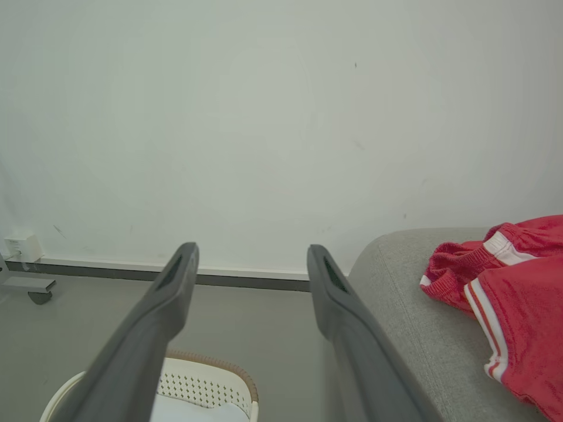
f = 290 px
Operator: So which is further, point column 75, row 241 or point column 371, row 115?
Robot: point column 75, row 241
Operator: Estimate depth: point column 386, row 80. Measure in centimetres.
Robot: 62.3 centimeters
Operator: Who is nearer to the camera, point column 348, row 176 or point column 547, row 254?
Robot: point column 547, row 254
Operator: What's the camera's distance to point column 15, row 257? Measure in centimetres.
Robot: 84.8 centimeters
